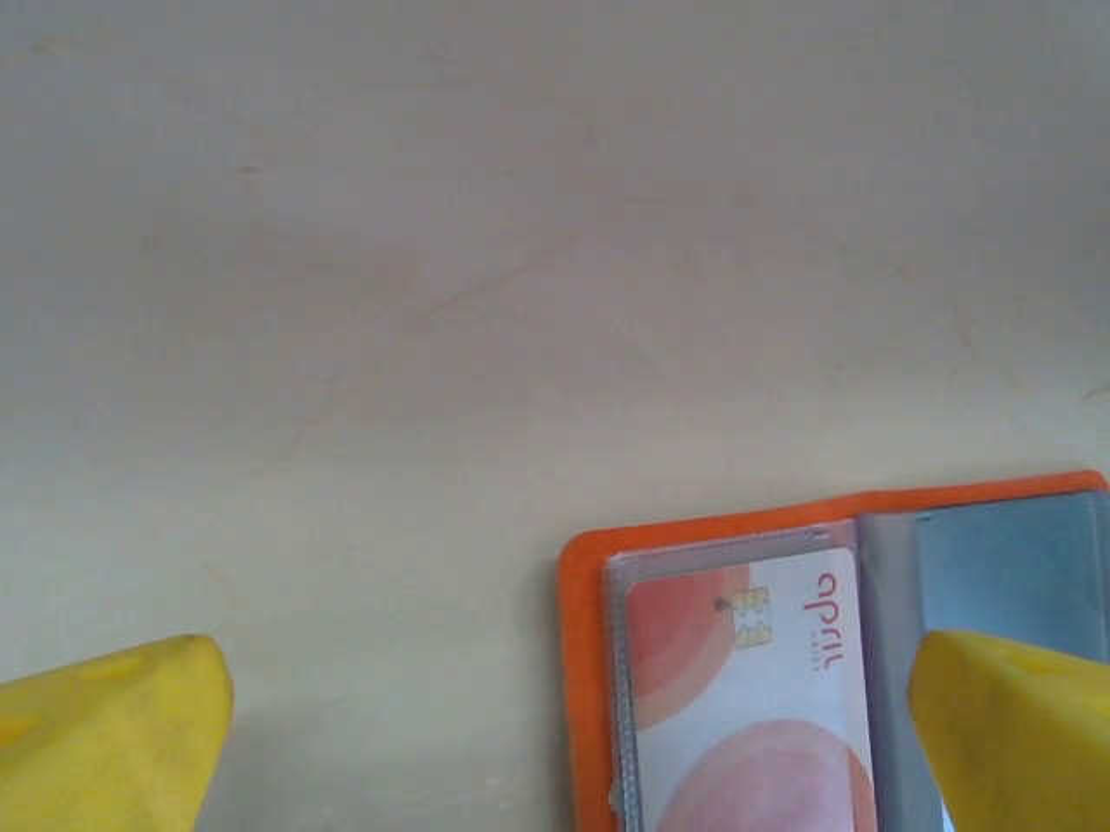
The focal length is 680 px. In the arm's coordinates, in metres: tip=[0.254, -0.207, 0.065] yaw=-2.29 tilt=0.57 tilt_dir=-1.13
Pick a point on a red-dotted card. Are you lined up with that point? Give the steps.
Red-dotted card: pixel (737, 692)
Where the gripper would land: (507, 600)
Gap right in the picture: about 0.044 m
Gap up in the picture: about -0.019 m
Picture right, in the arm's axes = (cos(yaw), sin(yaw)) = (cos(-2.29), sin(-2.29)) = (-0.659, -0.752)
Picture up, in the arm's axes = (-sin(yaw), cos(yaw)) = (0.752, -0.659)
Move = gap right * picture right + gap up * picture up = 0.044 * (-0.659, -0.752) + (-0.019) * (0.752, -0.659) = (-0.043, -0.021) m
Target = tip + move = (0.254, -0.207) + (-0.043, -0.021) = (0.211, -0.228) m
Length of the move = sqrt((-0.043)^2 + (-0.021)^2) = 0.048 m
Lined up (within 0.02 m)? 0.048 >= 0.02, so no
